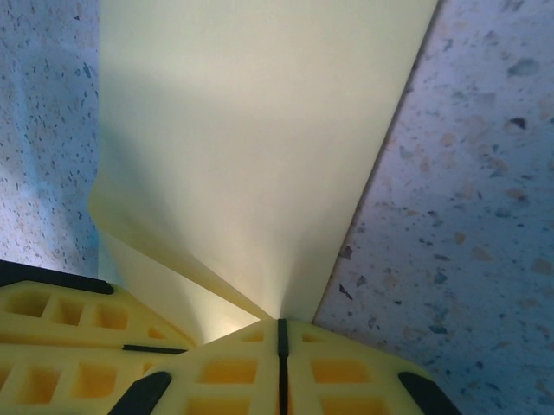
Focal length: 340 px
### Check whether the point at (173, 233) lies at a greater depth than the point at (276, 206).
Yes.

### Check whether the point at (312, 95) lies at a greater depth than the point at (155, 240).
No.

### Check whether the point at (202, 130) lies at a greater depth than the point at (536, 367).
Yes.

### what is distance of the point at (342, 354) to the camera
7.0 cm.

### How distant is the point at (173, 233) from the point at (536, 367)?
9.6 cm.

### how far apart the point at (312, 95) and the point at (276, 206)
2.7 cm.

